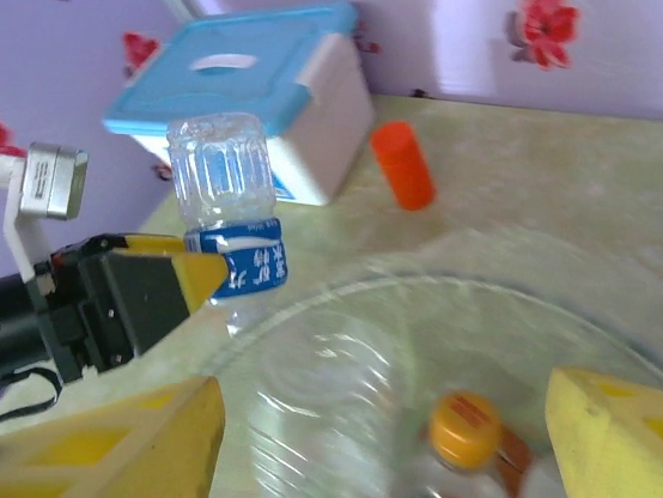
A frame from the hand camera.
The orange-capped bottle sits 14.0 cm from the gripper's fingertips.
